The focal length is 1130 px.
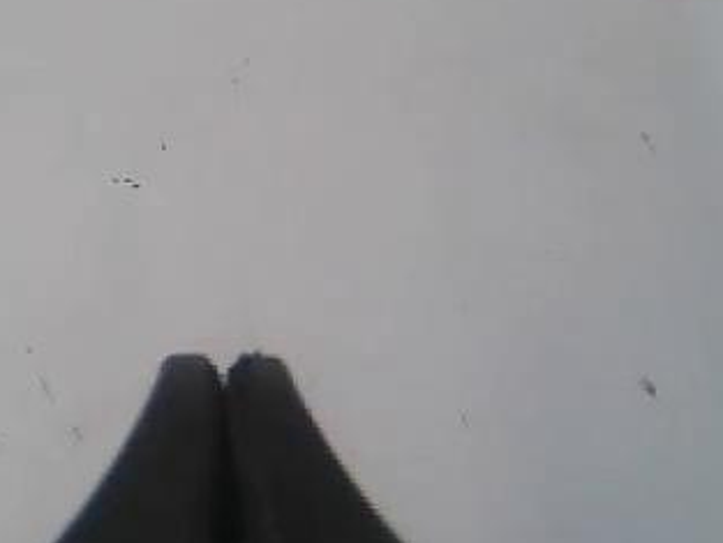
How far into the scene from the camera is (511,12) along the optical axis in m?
0.341

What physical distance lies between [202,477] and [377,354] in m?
0.180

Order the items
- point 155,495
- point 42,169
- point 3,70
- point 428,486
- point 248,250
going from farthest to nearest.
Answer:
point 3,70 → point 42,169 → point 248,250 → point 428,486 → point 155,495

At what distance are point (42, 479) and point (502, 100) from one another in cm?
15.7

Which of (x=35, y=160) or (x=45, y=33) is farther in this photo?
(x=45, y=33)

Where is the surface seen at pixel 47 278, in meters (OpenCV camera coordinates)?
(-0.082, 0.002, 0.291)

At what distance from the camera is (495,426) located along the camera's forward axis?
259mm

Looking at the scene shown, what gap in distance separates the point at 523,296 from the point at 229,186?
8.3 cm

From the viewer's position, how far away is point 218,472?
0.094 meters

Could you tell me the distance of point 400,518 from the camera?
9.74 inches

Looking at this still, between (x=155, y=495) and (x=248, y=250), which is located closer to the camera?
(x=155, y=495)

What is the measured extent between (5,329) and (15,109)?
3.24 inches

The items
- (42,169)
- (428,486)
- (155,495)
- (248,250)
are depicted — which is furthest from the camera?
(42,169)

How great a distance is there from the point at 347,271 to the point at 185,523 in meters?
0.202

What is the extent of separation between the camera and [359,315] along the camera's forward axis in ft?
0.912

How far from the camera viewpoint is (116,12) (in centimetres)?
35.8

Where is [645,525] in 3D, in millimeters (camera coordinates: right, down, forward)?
(55, 49, 244)

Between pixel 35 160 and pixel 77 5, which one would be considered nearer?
pixel 35 160

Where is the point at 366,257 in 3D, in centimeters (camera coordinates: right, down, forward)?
(0.1, -0.3, 28.8)

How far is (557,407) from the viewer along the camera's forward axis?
0.261 m

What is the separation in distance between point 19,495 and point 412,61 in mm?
162

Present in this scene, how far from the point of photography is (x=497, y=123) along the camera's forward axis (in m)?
0.312

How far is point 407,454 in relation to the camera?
0.256 m
